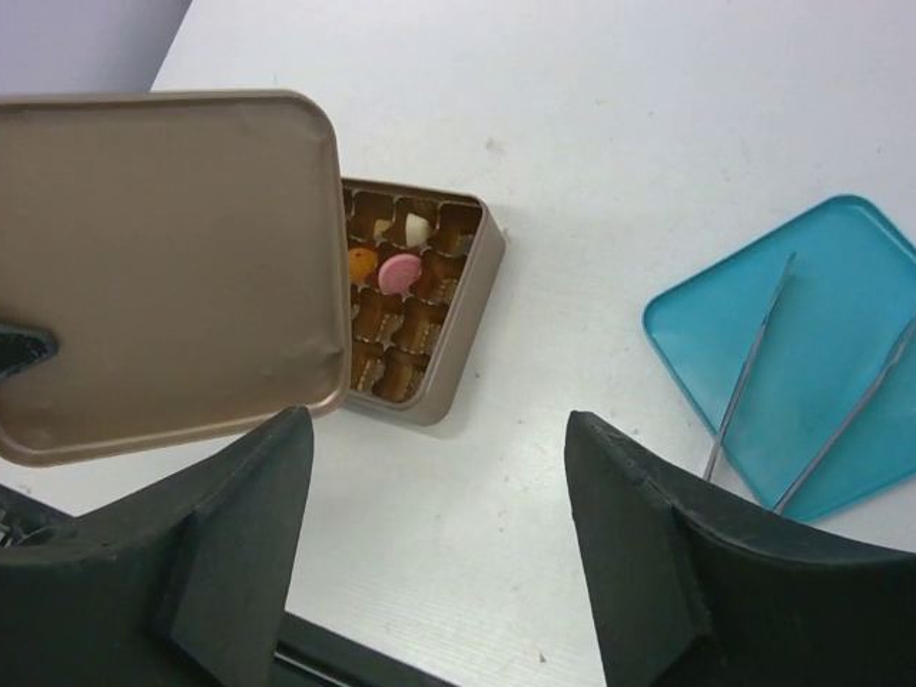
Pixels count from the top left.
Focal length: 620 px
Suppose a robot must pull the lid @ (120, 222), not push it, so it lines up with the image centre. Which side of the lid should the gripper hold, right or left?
Right
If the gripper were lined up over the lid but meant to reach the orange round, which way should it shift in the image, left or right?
Right
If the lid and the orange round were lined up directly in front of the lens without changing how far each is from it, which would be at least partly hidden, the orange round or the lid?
The orange round
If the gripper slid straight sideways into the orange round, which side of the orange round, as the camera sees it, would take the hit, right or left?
Right
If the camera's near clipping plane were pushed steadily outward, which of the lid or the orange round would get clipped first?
The lid
